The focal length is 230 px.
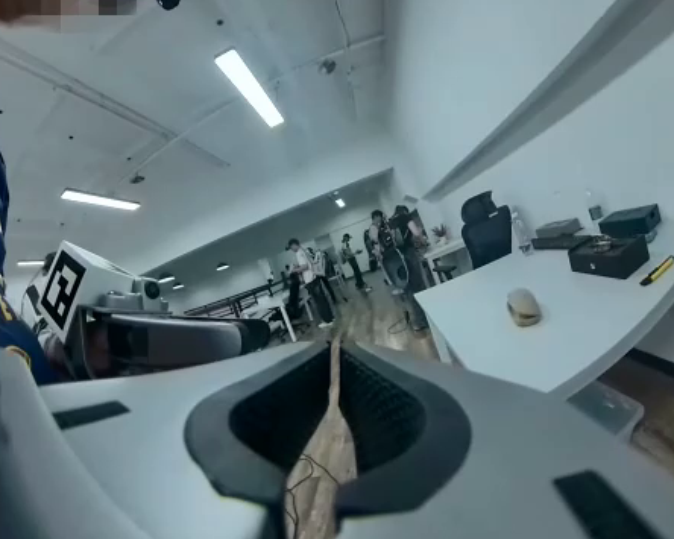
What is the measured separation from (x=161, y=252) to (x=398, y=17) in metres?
5.077

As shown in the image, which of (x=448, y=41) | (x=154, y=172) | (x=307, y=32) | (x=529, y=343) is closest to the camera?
(x=529, y=343)

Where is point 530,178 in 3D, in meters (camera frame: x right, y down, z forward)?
(1.226, -0.522, 1.114)

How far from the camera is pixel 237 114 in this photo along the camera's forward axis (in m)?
2.447

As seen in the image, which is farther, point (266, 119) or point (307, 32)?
point (266, 119)

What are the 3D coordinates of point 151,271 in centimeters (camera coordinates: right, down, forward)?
(-370.5, 16.3, 392.3)

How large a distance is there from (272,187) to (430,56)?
2.926 m

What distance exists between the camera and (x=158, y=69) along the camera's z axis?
1337 millimetres

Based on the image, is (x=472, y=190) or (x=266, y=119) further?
(x=266, y=119)

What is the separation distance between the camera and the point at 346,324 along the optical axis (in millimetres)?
3699

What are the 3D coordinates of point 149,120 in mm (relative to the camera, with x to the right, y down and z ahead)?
(-2273, -1668, 1920)

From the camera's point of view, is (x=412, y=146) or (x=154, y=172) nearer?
(x=412, y=146)

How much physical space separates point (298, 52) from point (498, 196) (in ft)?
7.739

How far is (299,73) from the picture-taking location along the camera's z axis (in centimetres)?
202.5

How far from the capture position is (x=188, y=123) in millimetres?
2266

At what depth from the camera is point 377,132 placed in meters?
3.300

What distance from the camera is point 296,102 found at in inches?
99.92

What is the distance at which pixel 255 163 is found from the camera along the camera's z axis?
11.431ft

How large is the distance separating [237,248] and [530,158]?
4.524 m

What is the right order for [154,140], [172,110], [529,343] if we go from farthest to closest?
[154,140]
[172,110]
[529,343]

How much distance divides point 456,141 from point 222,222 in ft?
11.941

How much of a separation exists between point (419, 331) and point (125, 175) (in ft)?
15.556

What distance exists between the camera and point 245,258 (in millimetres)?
4319
